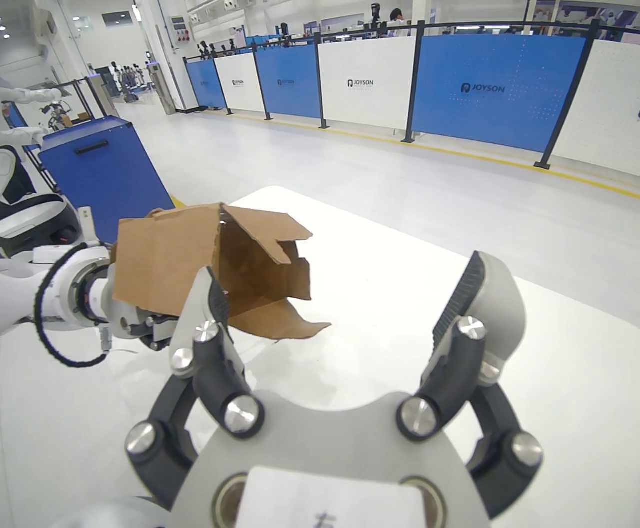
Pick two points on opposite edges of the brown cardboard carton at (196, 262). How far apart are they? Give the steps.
Physical size ≈ 16.8 cm
Opposite edges: (117, 250), (309, 281)
Size in the image = √((309 − 117)² + (281 − 250)²) = 194 px
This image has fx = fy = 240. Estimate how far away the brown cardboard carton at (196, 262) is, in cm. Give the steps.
Distance from the camera = focal length × physical size ÷ size in the image = 240 × 16.8 ÷ 194 = 20.8 cm
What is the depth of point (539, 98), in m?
2.08
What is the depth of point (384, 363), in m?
0.36
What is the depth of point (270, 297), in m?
0.22
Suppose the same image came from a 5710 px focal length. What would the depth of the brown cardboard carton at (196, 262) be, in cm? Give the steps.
Distance from the camera = focal length × physical size ÷ size in the image = 5710 × 16.8 ÷ 194 = 494.5 cm
